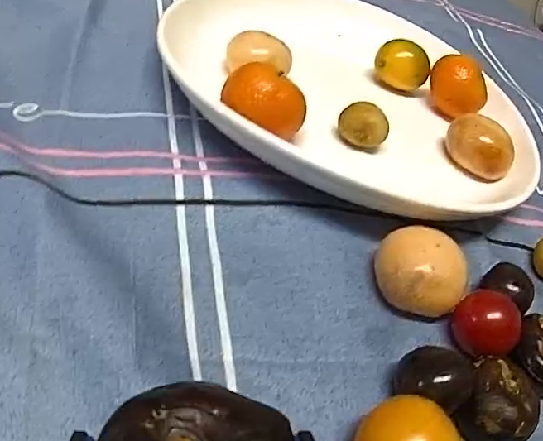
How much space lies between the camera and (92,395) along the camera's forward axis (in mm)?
161

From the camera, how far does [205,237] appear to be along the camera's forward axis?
0.23 meters

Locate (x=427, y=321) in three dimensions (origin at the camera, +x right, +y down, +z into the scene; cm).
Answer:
(7.5, 4.5, 22.9)

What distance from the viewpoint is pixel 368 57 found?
1.278 ft

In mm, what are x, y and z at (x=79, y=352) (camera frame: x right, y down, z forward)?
(-70, 47, 171)

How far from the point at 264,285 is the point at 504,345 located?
0.369 feet

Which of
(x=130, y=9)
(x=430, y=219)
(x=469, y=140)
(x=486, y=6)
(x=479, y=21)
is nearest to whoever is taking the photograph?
(x=430, y=219)

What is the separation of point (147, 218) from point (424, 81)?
0.763 ft

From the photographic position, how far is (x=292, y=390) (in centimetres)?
18.7

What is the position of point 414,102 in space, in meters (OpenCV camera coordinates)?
(0.106, -0.089, 0.359)

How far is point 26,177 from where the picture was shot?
21.5 centimetres

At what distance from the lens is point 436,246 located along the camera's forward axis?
0.726ft

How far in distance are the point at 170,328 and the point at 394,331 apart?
100 millimetres

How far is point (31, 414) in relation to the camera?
150mm

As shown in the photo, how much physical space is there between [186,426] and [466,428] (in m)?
0.14

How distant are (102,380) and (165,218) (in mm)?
87

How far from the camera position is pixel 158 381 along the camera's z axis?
0.560ft

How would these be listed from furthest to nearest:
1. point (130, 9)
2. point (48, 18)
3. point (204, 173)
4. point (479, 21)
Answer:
point (479, 21), point (130, 9), point (48, 18), point (204, 173)

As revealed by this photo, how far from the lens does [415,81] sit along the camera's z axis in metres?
0.35

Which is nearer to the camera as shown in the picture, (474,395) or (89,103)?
(474,395)

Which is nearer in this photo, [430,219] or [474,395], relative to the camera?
[474,395]

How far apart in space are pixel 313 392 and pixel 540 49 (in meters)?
0.54

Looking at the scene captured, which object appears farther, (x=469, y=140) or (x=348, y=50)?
(x=348, y=50)
